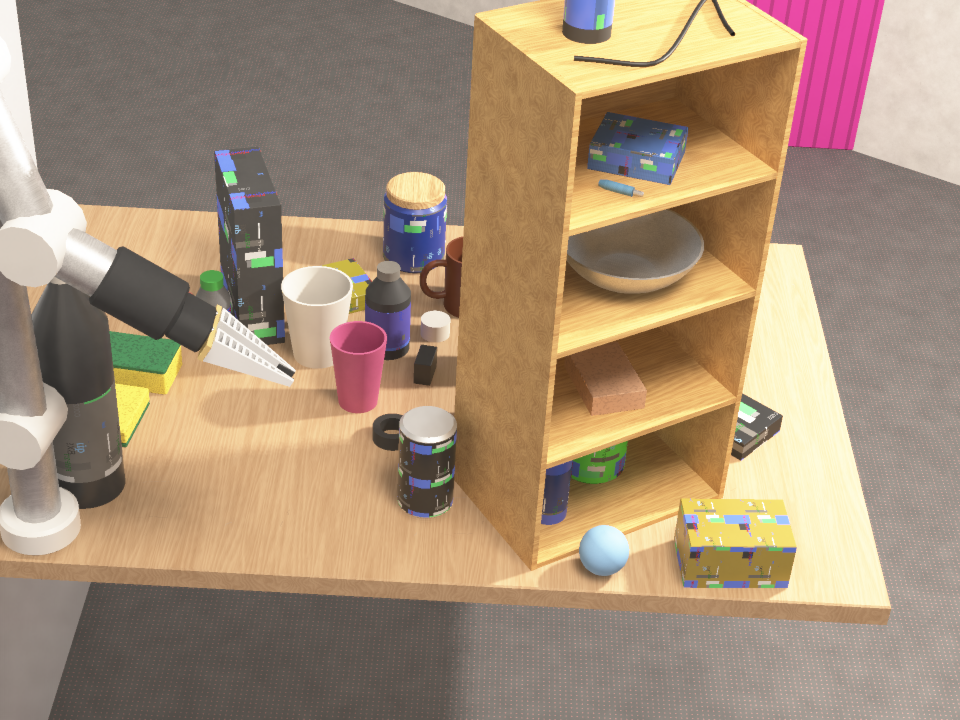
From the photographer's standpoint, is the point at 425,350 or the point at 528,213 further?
the point at 425,350

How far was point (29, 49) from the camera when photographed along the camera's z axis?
179.48 inches

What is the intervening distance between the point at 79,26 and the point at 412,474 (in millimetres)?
3226

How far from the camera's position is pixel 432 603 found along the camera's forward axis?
2895 millimetres

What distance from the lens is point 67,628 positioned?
107.90 inches

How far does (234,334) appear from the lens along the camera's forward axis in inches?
64.17

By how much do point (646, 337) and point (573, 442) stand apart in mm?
226

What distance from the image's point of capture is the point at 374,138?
167.17 inches

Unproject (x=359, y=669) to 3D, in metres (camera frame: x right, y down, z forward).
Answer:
(-0.205, 0.528, 2.761)

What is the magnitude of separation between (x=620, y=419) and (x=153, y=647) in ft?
4.182

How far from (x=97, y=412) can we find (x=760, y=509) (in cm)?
75.6

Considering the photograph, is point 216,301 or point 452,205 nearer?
point 216,301

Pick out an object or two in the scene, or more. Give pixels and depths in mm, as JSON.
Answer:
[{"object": "box", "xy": [250, 241], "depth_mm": 2053}]

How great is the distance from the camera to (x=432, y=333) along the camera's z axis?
2171mm

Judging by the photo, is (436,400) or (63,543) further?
(436,400)

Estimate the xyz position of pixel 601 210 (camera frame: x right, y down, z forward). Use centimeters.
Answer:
(12.0, -14.8, 160.2)

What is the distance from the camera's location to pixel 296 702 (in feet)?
8.845

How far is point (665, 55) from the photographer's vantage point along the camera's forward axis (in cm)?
154.0
